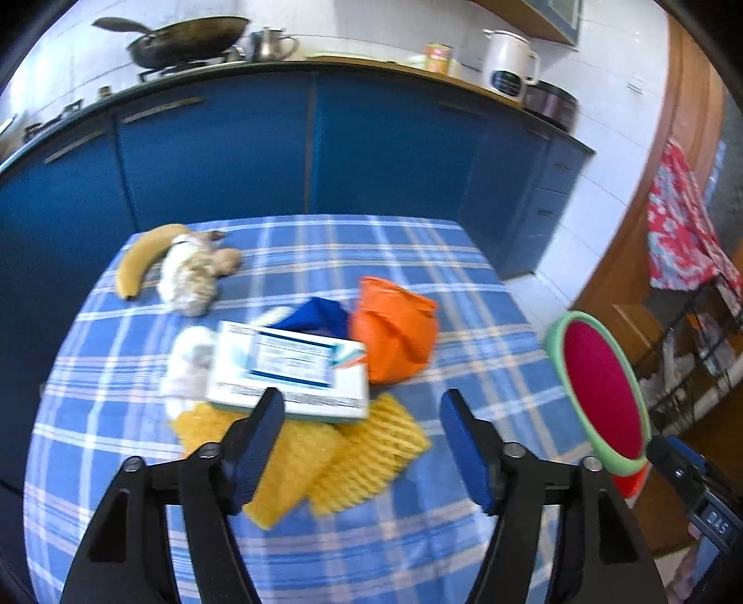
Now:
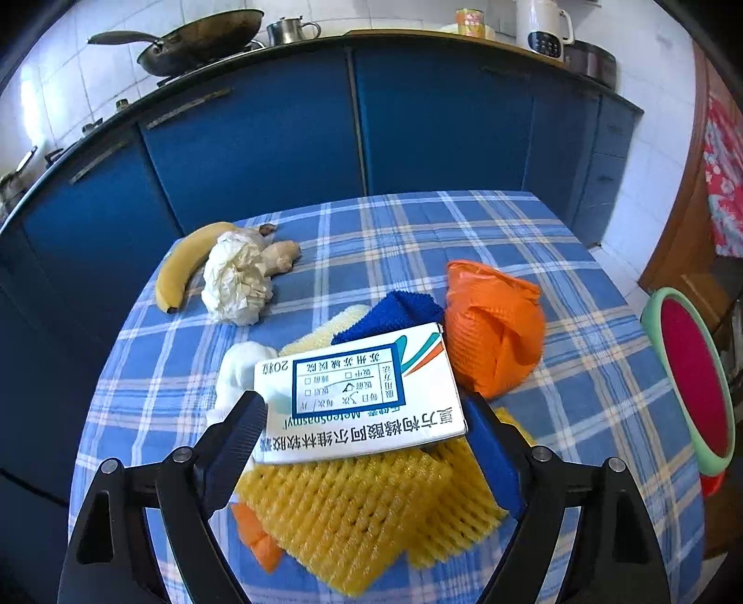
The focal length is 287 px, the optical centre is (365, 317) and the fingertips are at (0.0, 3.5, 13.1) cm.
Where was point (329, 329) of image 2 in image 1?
[259, 323]
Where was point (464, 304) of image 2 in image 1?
[363, 310]
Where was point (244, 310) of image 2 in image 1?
[193, 303]
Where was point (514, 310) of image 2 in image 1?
[405, 318]
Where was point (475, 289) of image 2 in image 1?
[376, 299]
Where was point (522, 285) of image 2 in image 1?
[420, 300]
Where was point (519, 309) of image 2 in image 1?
[411, 317]
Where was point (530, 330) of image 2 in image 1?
[420, 336]
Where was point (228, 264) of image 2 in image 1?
[184, 263]
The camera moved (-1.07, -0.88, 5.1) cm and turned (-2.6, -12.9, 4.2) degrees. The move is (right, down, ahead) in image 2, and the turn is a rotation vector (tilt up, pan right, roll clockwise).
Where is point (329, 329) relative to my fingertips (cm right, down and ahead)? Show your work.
Match in image 1: (259, 323)
Lens distortion: too large to triangulate
Depth by eye ≈ 18.9 cm
Right of the camera = (x - centre x) × depth / focal length = (329 - 365) × 18.9 / 287 = -2.4 cm
Down from the camera = (y - centre y) × depth / focal length = (329 - 317) × 18.9 / 287 = 0.8 cm
From the fingertips = (right, down, depth) - fingertips = (-2.4, 0.8, 18.9) - (0.0, 3.5, 13.1) = (-2.4, -2.7, 5.8) cm
Is that point where the fingertips would close? no
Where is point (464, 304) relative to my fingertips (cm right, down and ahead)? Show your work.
Match in image 1: (363, 310)
Lens distortion: too large to triangulate
Depth by eye ≈ 15.0 cm
Right of the camera ≈ 5.4 cm
Down from the camera ≈ -0.7 cm
From the fingertips = (right, down, depth) - fingertips = (5.4, -0.7, 15.0) - (0.0, 3.5, 13.1) = (5.4, -4.2, 1.9) cm
Is that point where the fingertips would close? no
